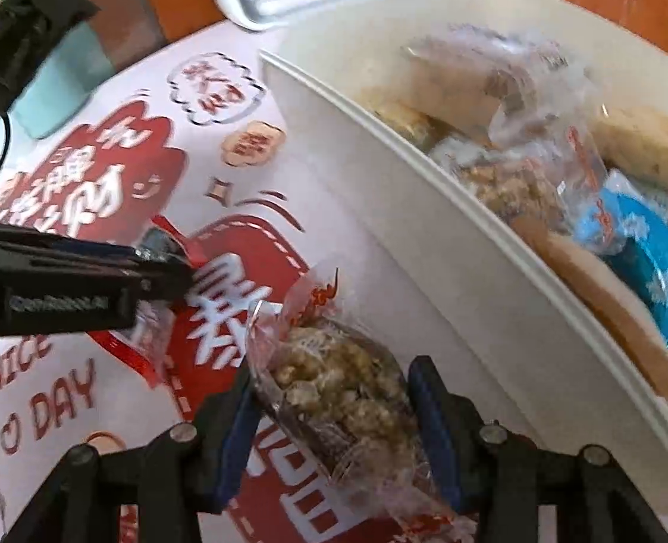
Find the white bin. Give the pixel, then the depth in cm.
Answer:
(455, 275), 12.2 cm

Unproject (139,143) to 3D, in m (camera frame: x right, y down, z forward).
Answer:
(-0.188, -0.123, 0.300)

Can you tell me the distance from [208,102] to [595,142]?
0.328 metres

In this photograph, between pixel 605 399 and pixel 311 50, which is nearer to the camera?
pixel 605 399

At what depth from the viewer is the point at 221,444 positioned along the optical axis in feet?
0.245

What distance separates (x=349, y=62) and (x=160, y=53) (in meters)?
0.422

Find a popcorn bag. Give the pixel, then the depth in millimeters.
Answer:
(342, 395), 92 millimeters

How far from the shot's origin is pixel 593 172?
0.417ft

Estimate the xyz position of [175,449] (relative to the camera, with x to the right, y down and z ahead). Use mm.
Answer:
(-36, 40, 69)

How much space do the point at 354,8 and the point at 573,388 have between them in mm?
246

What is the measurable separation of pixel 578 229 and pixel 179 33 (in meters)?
0.645

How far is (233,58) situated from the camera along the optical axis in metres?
0.371

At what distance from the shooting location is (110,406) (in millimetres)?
163

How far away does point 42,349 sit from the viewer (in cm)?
19.0

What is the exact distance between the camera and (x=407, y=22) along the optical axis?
8.79 inches

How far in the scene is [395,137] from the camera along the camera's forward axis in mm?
106

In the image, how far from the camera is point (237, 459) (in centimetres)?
7.9

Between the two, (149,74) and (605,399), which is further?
(149,74)

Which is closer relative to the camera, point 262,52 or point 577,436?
point 577,436
